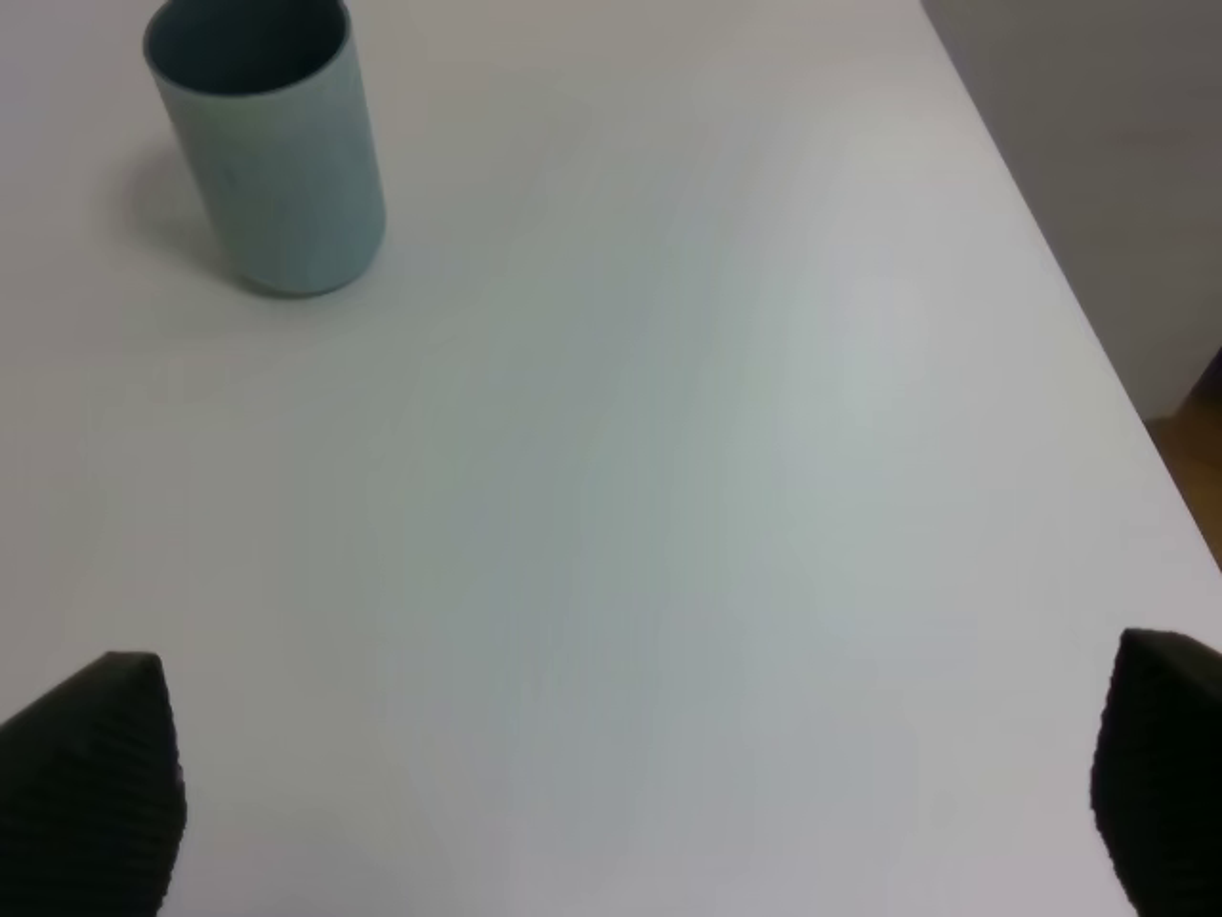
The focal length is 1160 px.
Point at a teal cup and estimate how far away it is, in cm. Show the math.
Location: (256, 77)
Opposite edges: (186, 158), (368, 123)
Size in pixels = sqrt((368 - 186)^2 + (158 - 123)^2) = 185 px
Physical size ≈ 6.5 cm
Distance from the camera = focal length * physical size / size in pixels = 1160 * 6.5 / 185 = 40.8 cm
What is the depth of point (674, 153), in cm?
54.3
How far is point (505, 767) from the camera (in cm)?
35.6
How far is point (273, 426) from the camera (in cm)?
43.3
